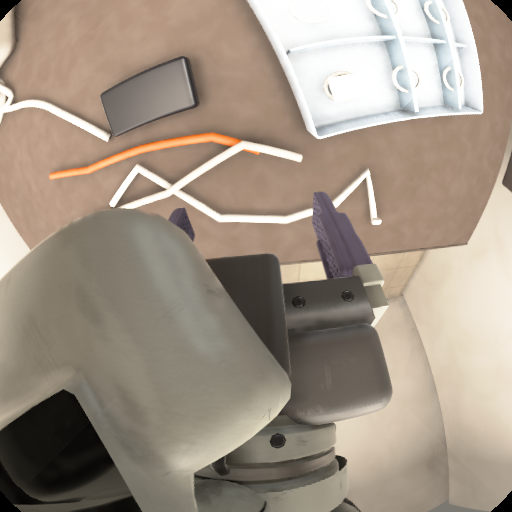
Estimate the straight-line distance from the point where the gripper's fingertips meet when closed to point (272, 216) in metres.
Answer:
0.258

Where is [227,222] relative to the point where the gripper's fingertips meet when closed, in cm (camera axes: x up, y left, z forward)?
(3.8, 5.4, 27.1)

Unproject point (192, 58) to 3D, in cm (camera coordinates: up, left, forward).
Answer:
(29.4, 9.5, 20.2)

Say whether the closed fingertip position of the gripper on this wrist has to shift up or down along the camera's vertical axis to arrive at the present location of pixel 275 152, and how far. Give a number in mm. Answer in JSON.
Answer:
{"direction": "up", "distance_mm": 129}

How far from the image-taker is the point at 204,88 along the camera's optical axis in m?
0.241

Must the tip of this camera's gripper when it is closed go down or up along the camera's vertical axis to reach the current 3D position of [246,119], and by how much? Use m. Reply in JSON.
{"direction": "up", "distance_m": 0.183}

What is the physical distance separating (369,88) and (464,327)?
5.769 ft

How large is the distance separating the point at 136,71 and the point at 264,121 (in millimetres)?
235

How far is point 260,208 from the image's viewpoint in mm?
403

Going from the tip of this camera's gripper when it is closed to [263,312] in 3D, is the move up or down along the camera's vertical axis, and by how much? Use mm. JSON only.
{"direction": "down", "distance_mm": 44}

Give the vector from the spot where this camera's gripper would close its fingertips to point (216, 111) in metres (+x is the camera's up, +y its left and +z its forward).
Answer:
(0.195, 0.057, 0.115)

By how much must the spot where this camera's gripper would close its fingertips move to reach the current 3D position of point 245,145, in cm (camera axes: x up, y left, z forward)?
(13.6, 1.1, 13.3)

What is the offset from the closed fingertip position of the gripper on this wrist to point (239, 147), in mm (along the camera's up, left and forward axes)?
(134, 21, 135)

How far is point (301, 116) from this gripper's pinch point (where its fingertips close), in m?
0.238

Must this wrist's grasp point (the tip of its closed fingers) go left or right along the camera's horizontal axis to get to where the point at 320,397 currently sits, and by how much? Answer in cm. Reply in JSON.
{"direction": "right", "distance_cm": 2.2}

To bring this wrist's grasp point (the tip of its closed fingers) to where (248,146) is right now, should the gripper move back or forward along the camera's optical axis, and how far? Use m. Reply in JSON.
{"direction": "forward", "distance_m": 0.134}

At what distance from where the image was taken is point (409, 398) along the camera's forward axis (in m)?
1.210

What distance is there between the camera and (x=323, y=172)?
346 millimetres

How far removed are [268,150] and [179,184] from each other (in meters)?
0.161

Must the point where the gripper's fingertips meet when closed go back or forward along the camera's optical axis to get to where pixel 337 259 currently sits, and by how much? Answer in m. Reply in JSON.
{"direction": "back", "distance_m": 0.059}
